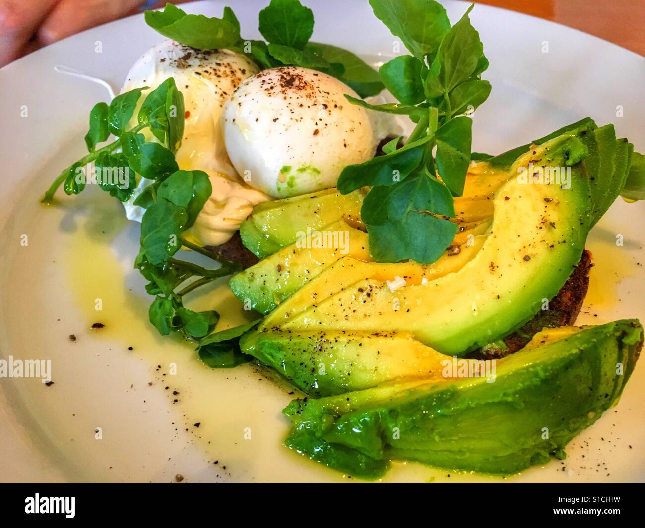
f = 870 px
So how far is the pea shoot leaf at pixel (x=410, y=219) from the avocado wedge at pixel (x=492, y=271)? (in inches)
1.0 in.
So how far is the dark bread crust at pixel (x=513, y=341) from the watercress sprig at pixel (x=157, y=199)? (in inches)
4.1 in.
Can you estimate how wide the pea shoot leaf at pixel (x=410, y=219) actually is? (in inches)
0.9 in.
Guess the length of the dark bread crust at pixel (x=513, y=341). (in inches)
4.0 in.
Give your best guess for how wide the watercress sprig at pixel (x=157, y=199) is. (in inches)
1.8 in.
The avocado wedge at pixel (x=492, y=271): how long? (in inches)
4.2 in.
